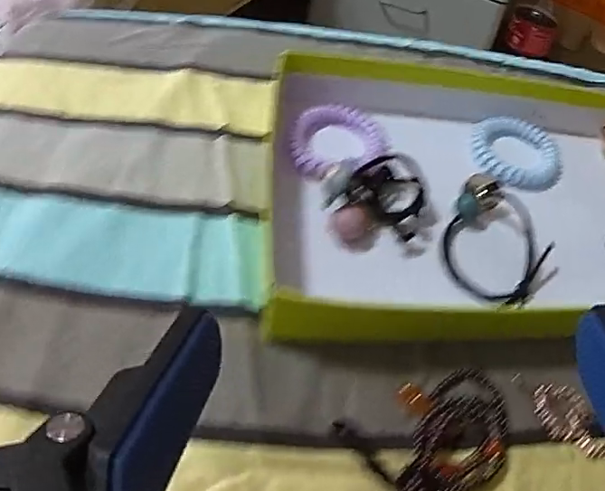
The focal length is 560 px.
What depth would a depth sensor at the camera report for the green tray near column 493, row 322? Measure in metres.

about 0.207m

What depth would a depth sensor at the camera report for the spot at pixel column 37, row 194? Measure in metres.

about 0.247m

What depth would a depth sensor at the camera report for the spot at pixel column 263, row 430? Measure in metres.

about 0.196m

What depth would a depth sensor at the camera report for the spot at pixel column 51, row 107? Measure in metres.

about 0.283m

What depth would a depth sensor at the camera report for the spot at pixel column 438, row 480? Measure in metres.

about 0.183m

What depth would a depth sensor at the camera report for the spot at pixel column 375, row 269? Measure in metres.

about 0.241m

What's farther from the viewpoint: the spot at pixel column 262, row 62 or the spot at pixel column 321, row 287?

the spot at pixel column 262, row 62

